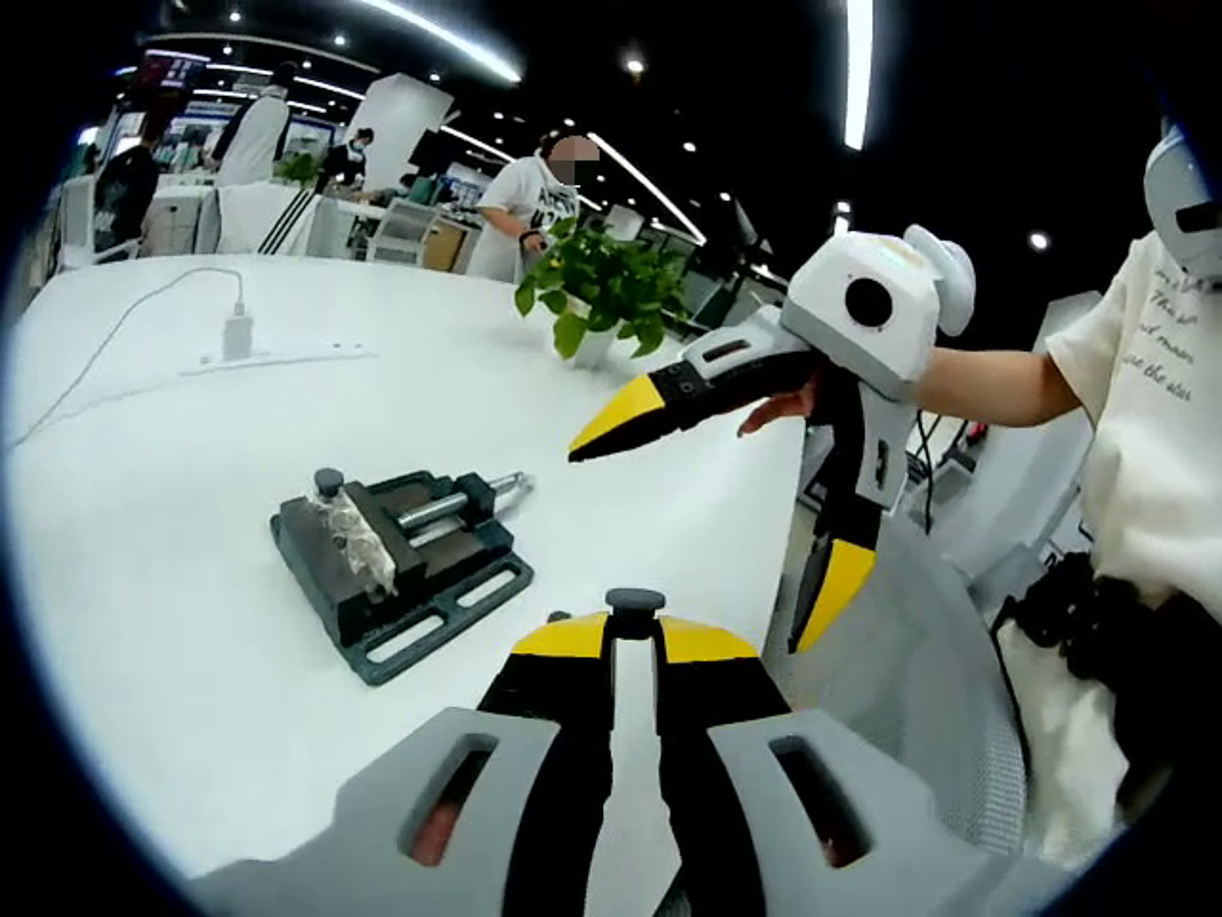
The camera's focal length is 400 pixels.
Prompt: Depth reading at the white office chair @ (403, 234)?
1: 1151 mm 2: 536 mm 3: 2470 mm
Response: 3

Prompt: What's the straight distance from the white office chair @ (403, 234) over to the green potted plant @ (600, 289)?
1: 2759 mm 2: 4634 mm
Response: 1

